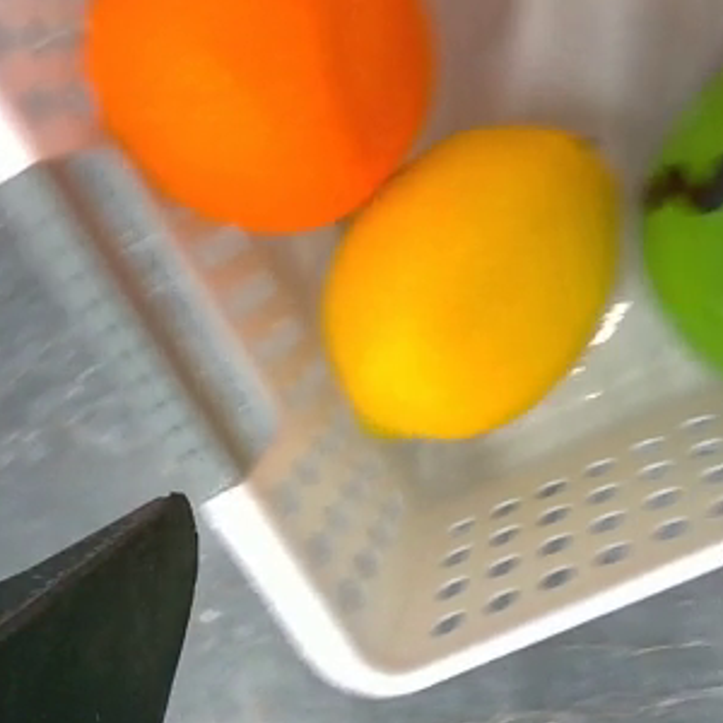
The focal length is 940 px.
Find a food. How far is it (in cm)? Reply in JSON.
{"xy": [471, 280], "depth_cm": 21.4}
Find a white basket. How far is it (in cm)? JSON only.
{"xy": [495, 594], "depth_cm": 23.3}
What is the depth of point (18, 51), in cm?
19.7
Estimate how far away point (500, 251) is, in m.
0.21
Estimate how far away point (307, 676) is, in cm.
32.5
